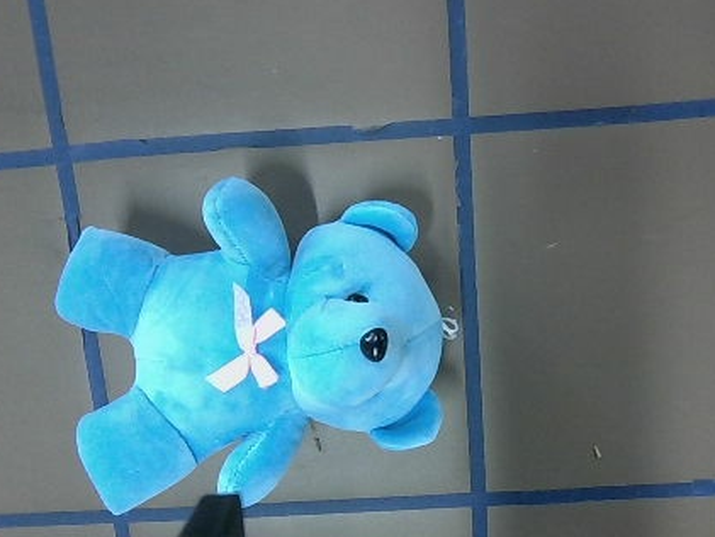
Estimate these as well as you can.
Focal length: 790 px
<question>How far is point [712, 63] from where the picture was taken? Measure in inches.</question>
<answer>Approx. 17.5 in.</answer>
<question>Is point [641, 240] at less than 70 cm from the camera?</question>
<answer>Yep.</answer>
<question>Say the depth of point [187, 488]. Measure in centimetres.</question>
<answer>Approx. 50.4 cm.</answer>
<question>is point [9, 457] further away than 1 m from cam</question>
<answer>Nope.</answer>
